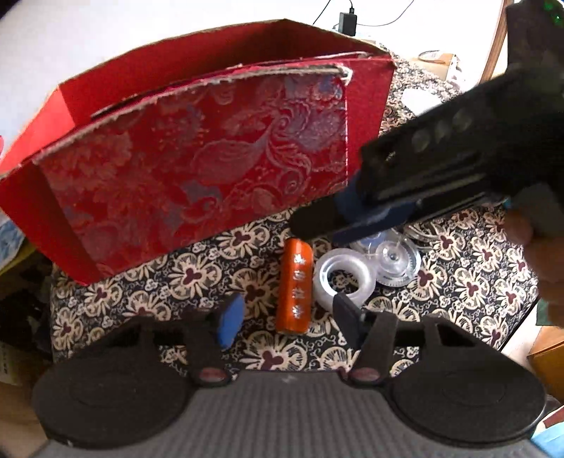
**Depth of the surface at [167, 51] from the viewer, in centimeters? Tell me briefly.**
From where the picture was taken, the surface at [167, 51] is about 21.8 cm away.

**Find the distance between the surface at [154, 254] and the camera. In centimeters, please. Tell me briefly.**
The depth of the surface at [154, 254] is 19.0 cm.

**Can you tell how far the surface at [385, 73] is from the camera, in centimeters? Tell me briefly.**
The range from the camera to the surface at [385, 73] is 15.6 cm.

